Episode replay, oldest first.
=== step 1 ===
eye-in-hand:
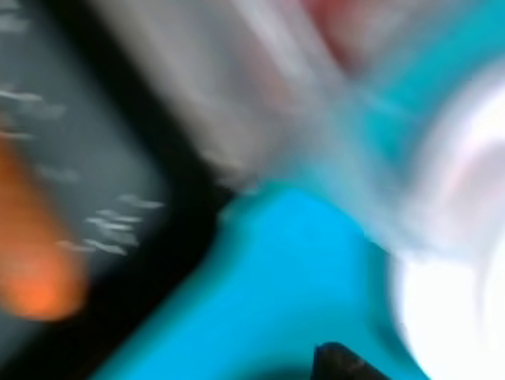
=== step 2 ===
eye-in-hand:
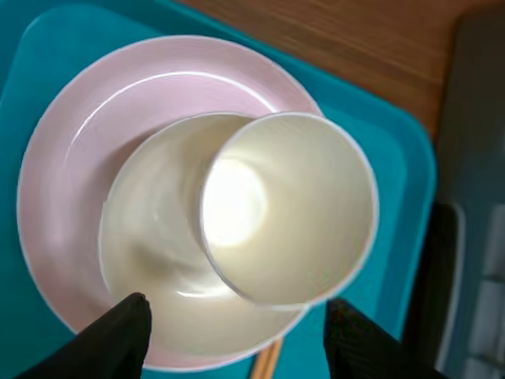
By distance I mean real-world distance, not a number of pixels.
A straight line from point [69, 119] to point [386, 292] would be 0.24 m long.
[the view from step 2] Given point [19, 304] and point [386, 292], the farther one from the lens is point [386, 292].
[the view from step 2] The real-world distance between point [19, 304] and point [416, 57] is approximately 0.32 m.
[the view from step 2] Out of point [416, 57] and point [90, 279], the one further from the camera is point [416, 57].
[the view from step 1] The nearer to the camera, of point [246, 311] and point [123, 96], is point [123, 96].
